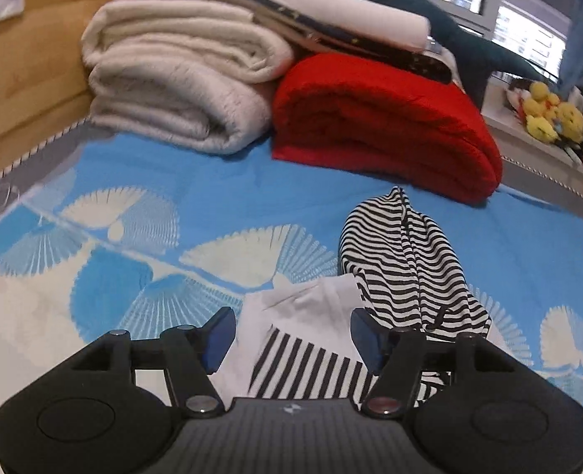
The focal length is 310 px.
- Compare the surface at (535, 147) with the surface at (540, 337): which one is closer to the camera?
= surface at (540, 337)
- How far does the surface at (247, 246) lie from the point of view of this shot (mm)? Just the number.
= 459
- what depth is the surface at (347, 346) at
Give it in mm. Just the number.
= 347
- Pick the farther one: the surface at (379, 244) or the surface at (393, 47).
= surface at (393, 47)
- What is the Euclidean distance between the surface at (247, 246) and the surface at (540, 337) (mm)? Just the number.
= 522
